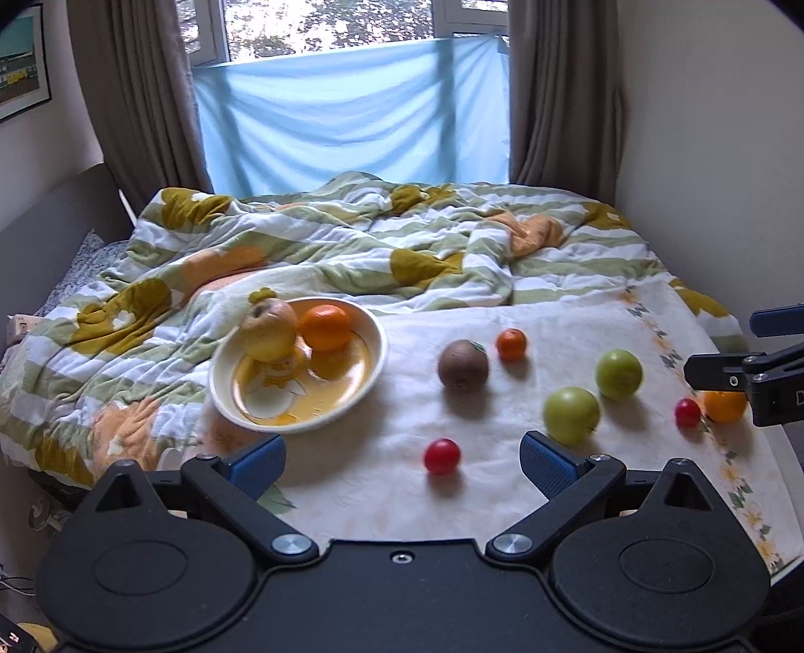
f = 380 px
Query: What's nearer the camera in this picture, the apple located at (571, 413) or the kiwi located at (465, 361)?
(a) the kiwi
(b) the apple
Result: (b) the apple
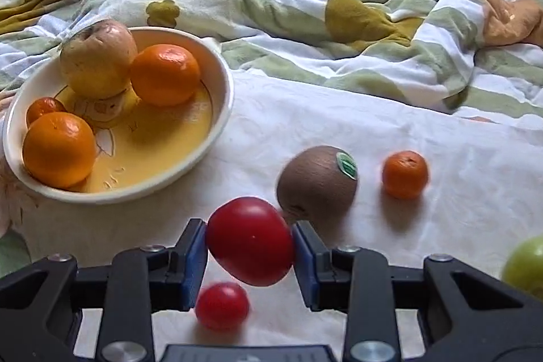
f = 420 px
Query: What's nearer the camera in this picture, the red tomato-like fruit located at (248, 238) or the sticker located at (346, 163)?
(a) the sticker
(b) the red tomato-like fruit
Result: (b) the red tomato-like fruit
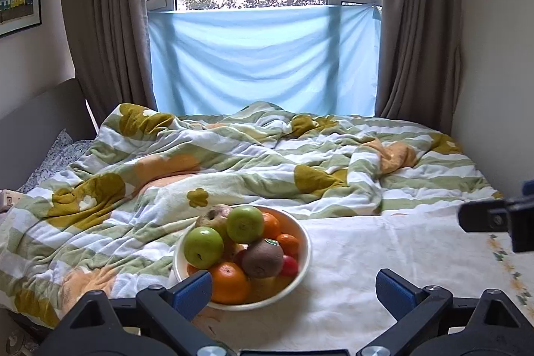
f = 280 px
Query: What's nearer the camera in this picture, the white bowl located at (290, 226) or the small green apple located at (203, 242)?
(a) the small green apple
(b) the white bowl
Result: (a) the small green apple
